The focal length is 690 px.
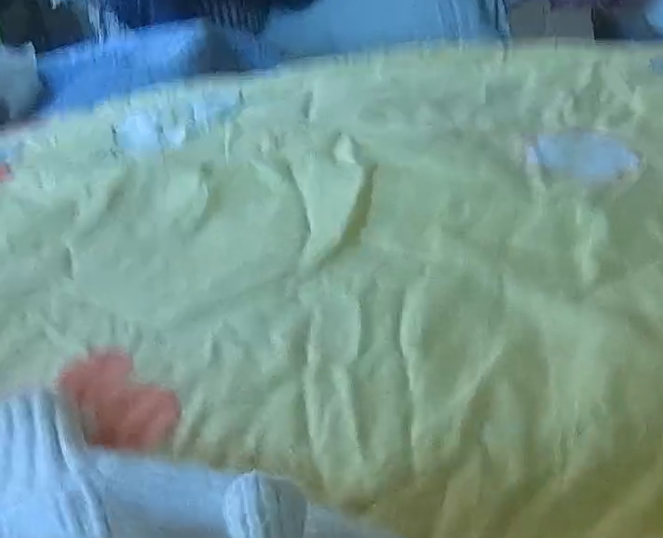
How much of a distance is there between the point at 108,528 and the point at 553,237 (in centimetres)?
20.7

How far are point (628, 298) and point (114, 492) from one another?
0.188m

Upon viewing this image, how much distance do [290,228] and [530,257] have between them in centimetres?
11.5

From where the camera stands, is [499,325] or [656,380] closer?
[656,380]

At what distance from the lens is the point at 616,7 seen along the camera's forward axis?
1.598 meters

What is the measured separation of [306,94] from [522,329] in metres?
0.282

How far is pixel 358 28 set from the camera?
1.517 meters

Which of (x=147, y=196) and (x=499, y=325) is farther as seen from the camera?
(x=147, y=196)

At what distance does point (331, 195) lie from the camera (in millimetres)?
343

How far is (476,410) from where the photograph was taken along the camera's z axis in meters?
0.214

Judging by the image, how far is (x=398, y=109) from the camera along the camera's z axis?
0.416 meters

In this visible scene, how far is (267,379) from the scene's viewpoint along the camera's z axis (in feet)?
0.816

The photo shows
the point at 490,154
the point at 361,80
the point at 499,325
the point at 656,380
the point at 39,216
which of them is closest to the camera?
the point at 656,380

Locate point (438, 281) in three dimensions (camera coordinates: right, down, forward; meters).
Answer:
(0.042, 0.004, 0.274)

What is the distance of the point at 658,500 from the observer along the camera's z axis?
0.171m

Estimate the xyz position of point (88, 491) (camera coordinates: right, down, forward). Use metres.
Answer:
(-0.067, 0.060, 0.177)

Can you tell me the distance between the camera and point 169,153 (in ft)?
1.415

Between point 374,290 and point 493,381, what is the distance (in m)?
0.071

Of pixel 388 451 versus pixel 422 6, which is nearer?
pixel 388 451

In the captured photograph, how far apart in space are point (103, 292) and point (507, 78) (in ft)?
0.951

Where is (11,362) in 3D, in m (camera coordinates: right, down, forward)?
(-0.146, 0.039, 0.294)

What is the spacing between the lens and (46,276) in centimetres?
35.0

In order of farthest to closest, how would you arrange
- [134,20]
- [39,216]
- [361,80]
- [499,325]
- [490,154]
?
[134,20], [361,80], [39,216], [490,154], [499,325]
